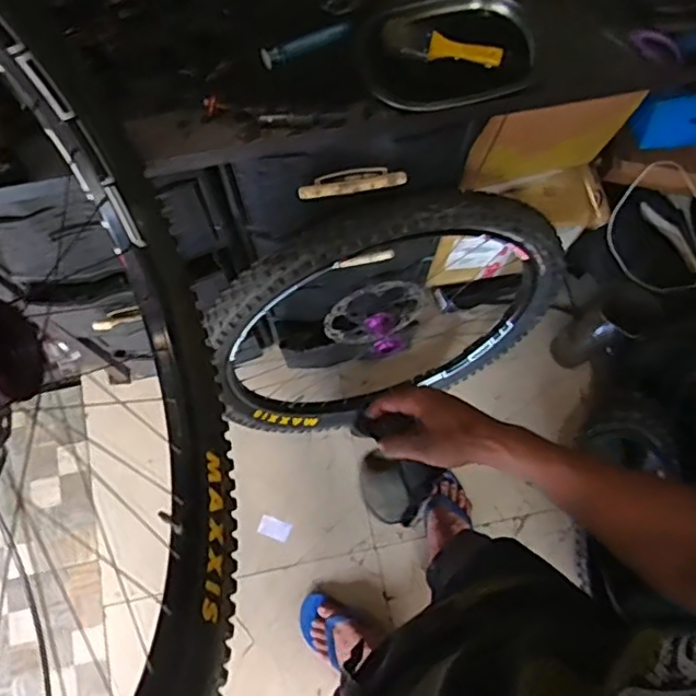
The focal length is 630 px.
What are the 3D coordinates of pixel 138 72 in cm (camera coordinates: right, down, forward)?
(-24.3, -31.9, 72.6)

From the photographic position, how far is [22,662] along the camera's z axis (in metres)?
1.343

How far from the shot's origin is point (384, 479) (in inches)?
26.66

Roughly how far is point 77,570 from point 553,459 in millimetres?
1167

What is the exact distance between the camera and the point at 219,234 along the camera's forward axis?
3.014 ft

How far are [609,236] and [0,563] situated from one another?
146.3 centimetres

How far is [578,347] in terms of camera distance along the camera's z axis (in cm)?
141.3

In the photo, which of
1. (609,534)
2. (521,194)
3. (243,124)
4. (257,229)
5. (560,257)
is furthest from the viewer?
(521,194)

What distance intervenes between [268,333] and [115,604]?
676 mm

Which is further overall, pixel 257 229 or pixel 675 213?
pixel 675 213

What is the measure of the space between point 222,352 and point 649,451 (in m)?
0.880

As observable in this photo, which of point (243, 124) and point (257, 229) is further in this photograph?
point (257, 229)

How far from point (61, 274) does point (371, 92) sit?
49.9 centimetres

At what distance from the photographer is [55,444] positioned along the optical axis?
1.454m

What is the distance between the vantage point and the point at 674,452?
4.149ft

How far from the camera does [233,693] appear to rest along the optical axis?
4.460 ft

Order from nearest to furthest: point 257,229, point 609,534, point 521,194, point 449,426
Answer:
point 609,534
point 449,426
point 257,229
point 521,194

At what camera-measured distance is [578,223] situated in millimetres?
1177

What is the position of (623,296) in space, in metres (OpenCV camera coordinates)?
(0.558, -0.106, 1.292)

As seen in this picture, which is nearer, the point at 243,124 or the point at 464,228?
the point at 243,124

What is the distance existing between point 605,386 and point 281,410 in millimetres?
721

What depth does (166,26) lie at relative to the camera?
2.396ft

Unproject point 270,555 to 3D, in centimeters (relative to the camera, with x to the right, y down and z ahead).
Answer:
(-17.4, 46.3, 142.3)
